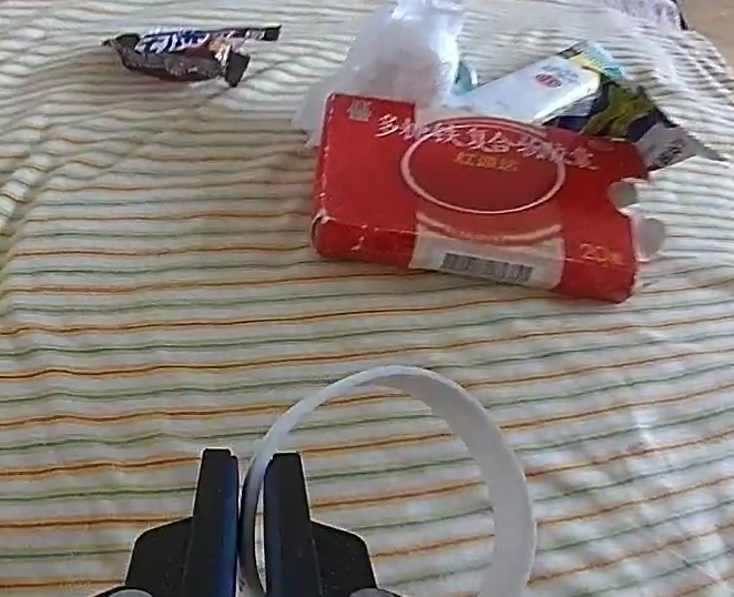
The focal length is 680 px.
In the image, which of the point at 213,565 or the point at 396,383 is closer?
the point at 213,565

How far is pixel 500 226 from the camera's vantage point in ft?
0.868

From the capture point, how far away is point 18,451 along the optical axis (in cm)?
19.0

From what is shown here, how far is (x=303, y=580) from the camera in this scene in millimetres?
84

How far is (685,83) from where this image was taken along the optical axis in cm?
45.4

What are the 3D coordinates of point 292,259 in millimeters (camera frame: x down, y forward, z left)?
(-15, 263, 29)

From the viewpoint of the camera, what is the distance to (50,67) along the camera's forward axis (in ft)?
1.074

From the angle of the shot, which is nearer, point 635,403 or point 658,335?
point 635,403

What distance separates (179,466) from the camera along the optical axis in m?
0.199

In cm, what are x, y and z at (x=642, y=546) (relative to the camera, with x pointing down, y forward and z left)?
(8.2, 20.8, -9.6)

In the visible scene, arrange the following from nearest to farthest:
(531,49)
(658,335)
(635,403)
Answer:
(635,403)
(658,335)
(531,49)

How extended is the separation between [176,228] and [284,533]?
0.192 metres

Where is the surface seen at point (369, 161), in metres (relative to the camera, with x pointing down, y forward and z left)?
(-0.055, 0.273, -0.002)

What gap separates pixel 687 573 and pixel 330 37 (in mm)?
335

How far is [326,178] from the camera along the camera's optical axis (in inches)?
10.38

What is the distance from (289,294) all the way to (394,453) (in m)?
0.073

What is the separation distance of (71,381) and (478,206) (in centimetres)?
16.6

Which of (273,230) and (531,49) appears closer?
(273,230)

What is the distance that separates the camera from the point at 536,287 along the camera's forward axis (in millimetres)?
274

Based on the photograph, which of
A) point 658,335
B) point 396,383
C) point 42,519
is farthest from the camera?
point 658,335

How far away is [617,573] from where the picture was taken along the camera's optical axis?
7.90 inches

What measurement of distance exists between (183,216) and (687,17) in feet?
5.324

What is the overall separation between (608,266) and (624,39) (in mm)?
288
